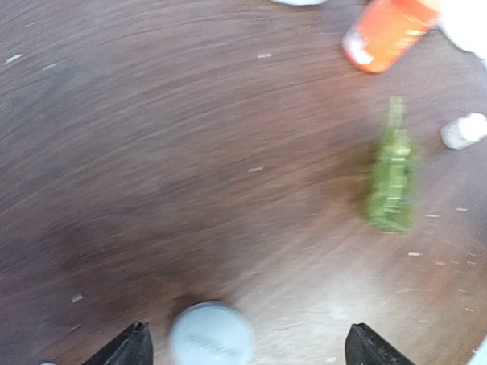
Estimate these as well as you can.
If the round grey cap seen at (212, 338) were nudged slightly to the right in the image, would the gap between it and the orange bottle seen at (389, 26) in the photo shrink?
yes
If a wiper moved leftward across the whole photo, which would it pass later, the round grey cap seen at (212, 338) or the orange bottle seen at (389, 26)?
the round grey cap
